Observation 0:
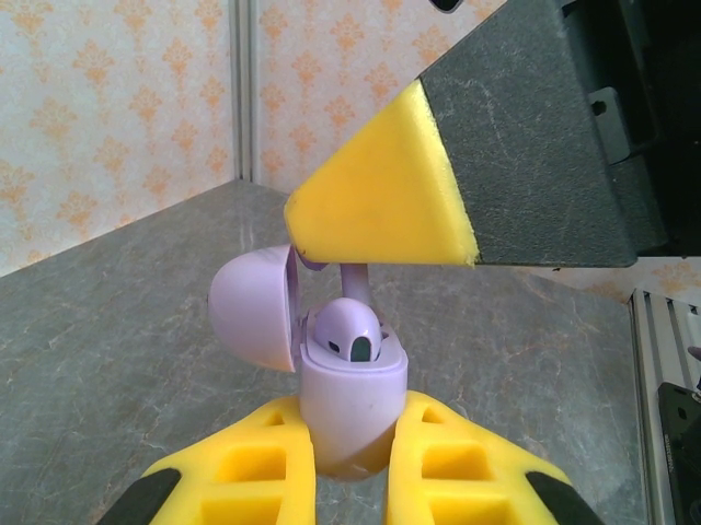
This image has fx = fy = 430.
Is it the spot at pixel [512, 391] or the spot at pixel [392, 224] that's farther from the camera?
spot at pixel [512, 391]
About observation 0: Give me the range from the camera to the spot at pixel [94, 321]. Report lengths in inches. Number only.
18.5
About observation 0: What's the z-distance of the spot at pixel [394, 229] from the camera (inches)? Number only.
3.3
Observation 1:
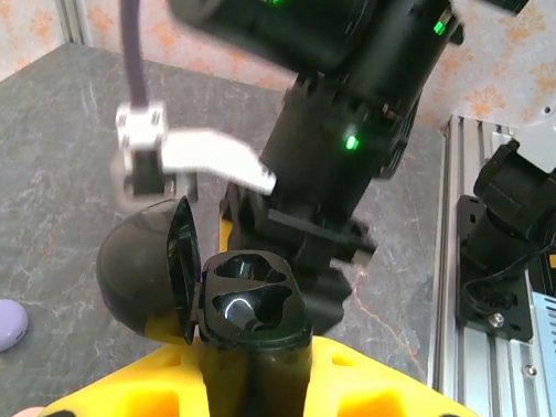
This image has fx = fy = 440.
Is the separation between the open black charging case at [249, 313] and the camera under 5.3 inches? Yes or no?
yes
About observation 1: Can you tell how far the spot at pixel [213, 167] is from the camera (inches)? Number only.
7.6
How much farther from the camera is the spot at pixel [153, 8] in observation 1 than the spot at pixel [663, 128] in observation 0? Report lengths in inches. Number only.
26.8
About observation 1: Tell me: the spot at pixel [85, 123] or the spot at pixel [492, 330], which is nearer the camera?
spot at pixel [492, 330]
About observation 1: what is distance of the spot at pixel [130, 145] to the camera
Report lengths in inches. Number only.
7.1
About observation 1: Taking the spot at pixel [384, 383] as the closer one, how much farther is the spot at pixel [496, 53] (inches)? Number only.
23.1
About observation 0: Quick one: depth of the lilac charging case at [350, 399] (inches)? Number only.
2.8
